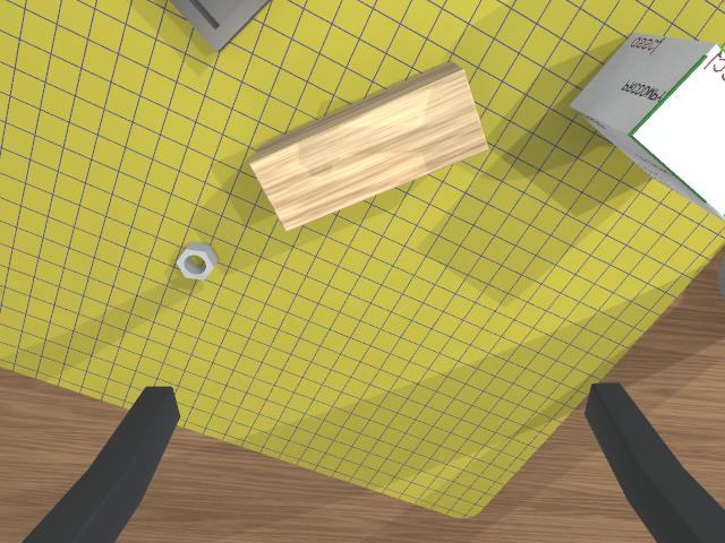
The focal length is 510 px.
Prompt: Tell me the along-axis distance from the gripper's tips to the block at pixel (370, 146). Use a full sentence.
Response: For the fingertips to be even with the block at pixel (370, 146), the arm must advance 15.0 centimetres.

Prompt: aim check on the block at pixel (370, 146), tolerance 5 centimetres
Response: Yes

Prompt: What's the spacing between the jaw tips and the nut? Use a full sentence.
Response: The distance from the fingertips to the nut is 22.0 centimetres.

Prompt: Question for the scene: gripper goes 35 centimetres ahead in its facing direction — is pixel (612, 69) still beyond it?
Response: No

Prompt: How far forward, along the gripper's axis, is the box at pixel (665, 113) from the tips of the jaws? Use a full sentence.
Response: Projected onto the approach axis, the distance from the fingertips to the box at pixel (665, 113) comes to 12.3 centimetres.

